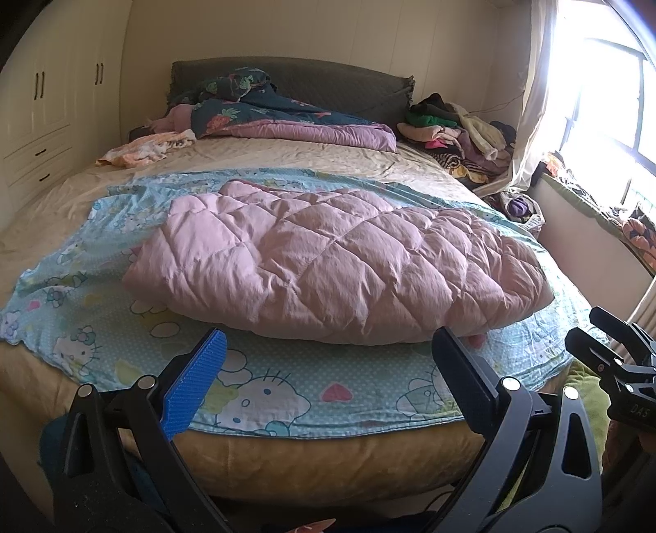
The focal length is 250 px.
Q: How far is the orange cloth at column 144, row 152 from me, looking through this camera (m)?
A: ~0.794 m
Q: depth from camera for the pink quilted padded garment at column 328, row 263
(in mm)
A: ~237 mm
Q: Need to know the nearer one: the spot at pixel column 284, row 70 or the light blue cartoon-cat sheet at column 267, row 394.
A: the light blue cartoon-cat sheet at column 267, row 394
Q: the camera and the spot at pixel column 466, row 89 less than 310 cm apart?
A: yes
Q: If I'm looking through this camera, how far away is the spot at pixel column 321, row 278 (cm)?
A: ~22.7 cm
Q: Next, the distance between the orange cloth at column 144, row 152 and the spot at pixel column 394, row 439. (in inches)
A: ~48.0 in
